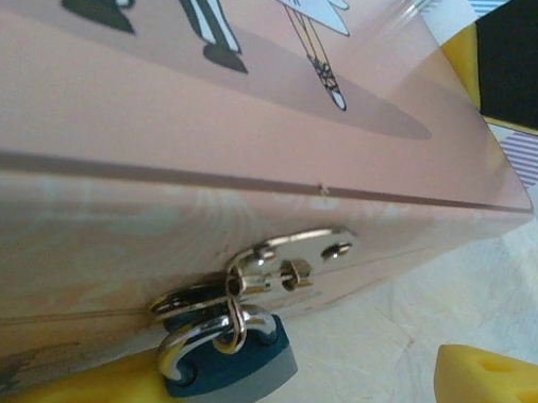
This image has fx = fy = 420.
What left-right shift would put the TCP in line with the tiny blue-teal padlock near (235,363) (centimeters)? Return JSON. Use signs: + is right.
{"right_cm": -1.4}
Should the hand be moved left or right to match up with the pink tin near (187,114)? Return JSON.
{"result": "left"}
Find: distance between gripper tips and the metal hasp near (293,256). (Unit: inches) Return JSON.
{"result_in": 1.4}
